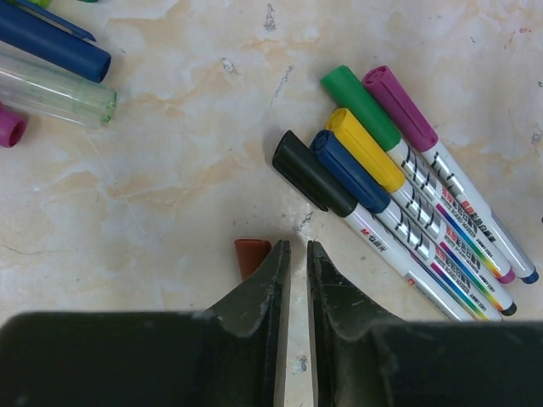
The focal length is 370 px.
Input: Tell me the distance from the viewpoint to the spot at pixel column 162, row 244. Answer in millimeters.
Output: 141 mm, roughly.
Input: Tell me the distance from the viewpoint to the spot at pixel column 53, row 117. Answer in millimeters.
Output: 127 mm, roughly.
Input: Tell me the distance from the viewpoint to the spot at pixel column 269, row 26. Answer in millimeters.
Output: 144 mm, roughly.
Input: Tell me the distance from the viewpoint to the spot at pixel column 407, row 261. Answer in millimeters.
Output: 159 mm, roughly.
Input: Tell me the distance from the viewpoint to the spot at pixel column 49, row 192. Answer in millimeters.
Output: 129 mm, roughly.
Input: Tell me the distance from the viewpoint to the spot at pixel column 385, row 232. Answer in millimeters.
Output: 155 mm, roughly.
